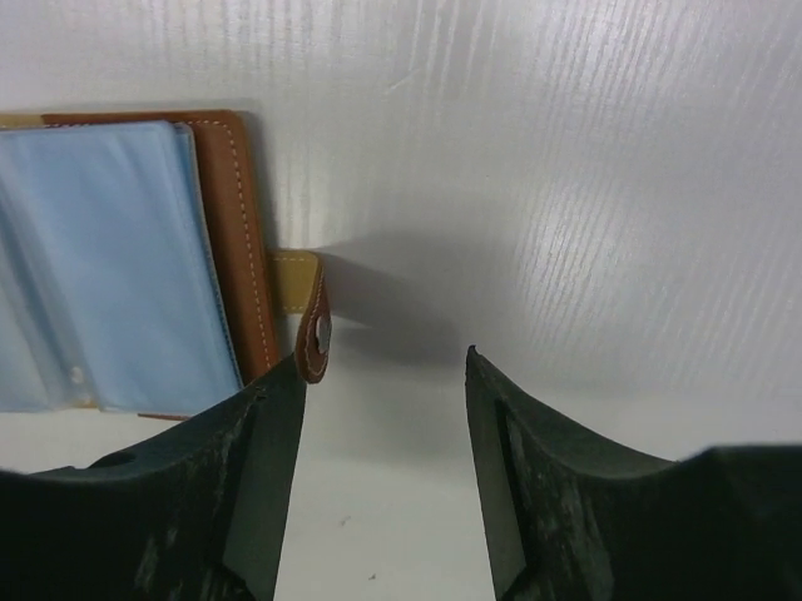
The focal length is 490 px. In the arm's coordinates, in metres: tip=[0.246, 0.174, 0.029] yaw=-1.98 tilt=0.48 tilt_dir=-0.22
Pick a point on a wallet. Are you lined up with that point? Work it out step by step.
Wallet: at (145, 293)
Where the gripper would land: (390, 345)
Gap right in the picture ≈ -0.071 m
Gap up in the picture ≈ 0.021 m
Picture right, in the arm's axes = (cos(yaw), sin(yaw)) = (cos(-1.98), sin(-1.98)) = (-0.398, -0.917)
Picture up, in the arm's axes = (-sin(yaw), cos(yaw)) = (0.917, -0.398)
Move = gap right · picture right + gap up · picture up = -0.071 · (-0.398, -0.917) + 0.021 · (0.917, -0.398) = (0.048, 0.057) m
Target = tip + move = (0.246, 0.174) + (0.048, 0.057) = (0.294, 0.231) m
Length of the move = √(0.048² + 0.057²) = 0.075 m
Lined up (within 0.02 m)? 0.075 ≥ 0.02, so no
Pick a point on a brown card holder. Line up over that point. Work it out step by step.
Brown card holder: at (257, 276)
Where the gripper would land: (390, 345)
Gap right in the picture ≈ -0.038 m
Gap up in the picture ≈ 0.026 m
Picture right, in the arm's axes = (cos(yaw), sin(yaw)) = (cos(-1.98), sin(-1.98)) = (-0.398, -0.917)
Picture up, in the arm's axes = (-sin(yaw), cos(yaw)) = (0.917, -0.398)
Move = gap right · picture right + gap up · picture up = -0.038 · (-0.398, -0.917) + 0.026 · (0.917, -0.398) = (0.039, 0.024) m
Target = tip + move = (0.246, 0.174) + (0.039, 0.024) = (0.285, 0.198) m
Length of the move = √(0.039² + 0.024²) = 0.046 m
Already lined up (within 0.02 m)? 0.046 ≥ 0.02, so no
